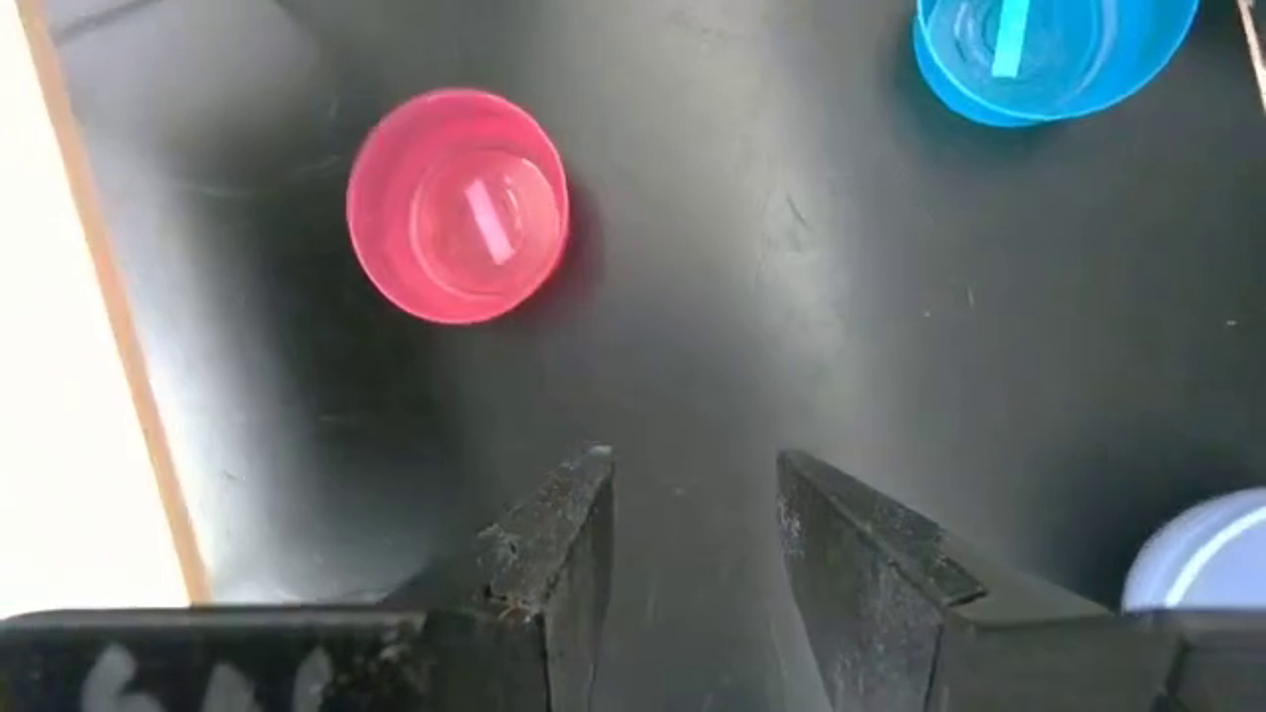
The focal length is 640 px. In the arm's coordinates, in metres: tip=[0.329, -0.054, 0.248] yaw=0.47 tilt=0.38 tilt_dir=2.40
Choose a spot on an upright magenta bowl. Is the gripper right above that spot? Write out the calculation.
Upright magenta bowl: pixel (459, 204)
Going straight down, the gripper lands at: (721, 398)
Gap right in the image ≈ -0.148 m
Gap up in the image ≈ 0.111 m
Image right, in the arm's axes = (cos(yaw), sin(yaw)) = (cos(0.47), sin(0.47)) = (0.892, 0.453)
Image up, in the arm's axes = (-sin(yaw), cos(yaw)) = (-0.453, 0.892)
Move = gap right × image right + gap up × image up = -0.148 × (0.892, 0.453) + 0.111 × (-0.453, 0.892) = (-0.182, 0.032) m
New position = tip + move = (0.329, -0.054) + (-0.182, 0.032) = (0.147, -0.022) m
Length of the move = √((-0.182)² + 0.032²) = 0.185 m
Lined up (within 0.02 m)? 0.185 ≥ 0.02, so no
